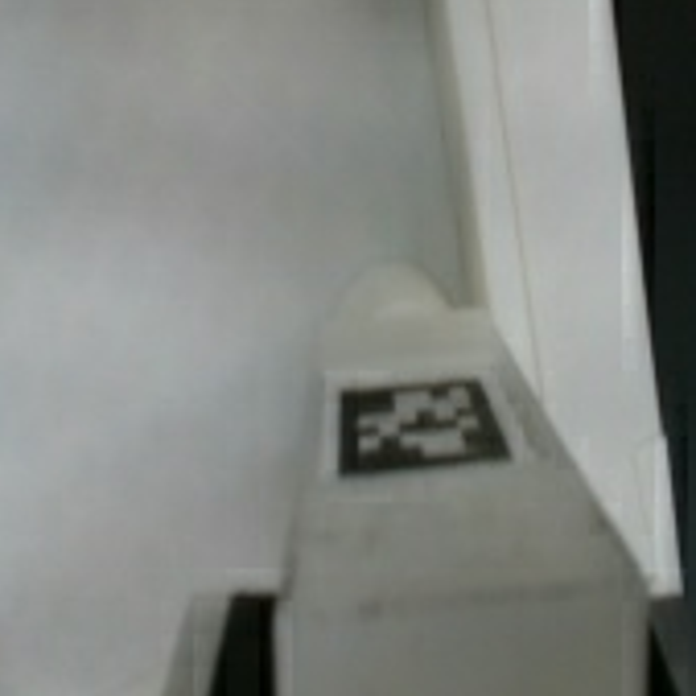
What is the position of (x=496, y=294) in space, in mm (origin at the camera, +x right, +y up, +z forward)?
(26, 5, 114)

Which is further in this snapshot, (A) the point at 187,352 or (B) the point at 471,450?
(A) the point at 187,352

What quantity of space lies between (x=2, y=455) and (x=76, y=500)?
0.016 meters

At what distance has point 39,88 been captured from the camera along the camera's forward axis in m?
0.133

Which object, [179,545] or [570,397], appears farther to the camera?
[179,545]

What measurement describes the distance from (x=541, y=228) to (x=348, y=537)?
0.064 meters

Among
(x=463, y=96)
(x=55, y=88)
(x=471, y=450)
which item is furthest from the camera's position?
(x=55, y=88)

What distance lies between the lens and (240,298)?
0.458 feet

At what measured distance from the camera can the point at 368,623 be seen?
54 mm

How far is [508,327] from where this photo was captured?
11.5 cm

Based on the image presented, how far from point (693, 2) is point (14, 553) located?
16.0 cm

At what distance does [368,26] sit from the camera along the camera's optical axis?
0.434 ft

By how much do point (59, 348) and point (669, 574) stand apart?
125mm

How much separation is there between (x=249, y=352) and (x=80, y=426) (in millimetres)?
36

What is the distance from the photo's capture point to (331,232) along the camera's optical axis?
0.453 ft

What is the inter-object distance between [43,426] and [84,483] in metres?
0.011

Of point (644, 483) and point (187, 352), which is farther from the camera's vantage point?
point (187, 352)

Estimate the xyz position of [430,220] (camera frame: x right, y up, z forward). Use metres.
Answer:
(0.018, 0.015, 0.138)

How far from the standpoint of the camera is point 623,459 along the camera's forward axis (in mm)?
118

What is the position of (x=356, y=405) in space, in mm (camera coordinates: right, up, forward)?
(1, -4, 90)

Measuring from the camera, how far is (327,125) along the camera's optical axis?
135mm

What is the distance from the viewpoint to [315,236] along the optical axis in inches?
5.44

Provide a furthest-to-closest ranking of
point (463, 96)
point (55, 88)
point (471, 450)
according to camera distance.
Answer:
1. point (55, 88)
2. point (463, 96)
3. point (471, 450)
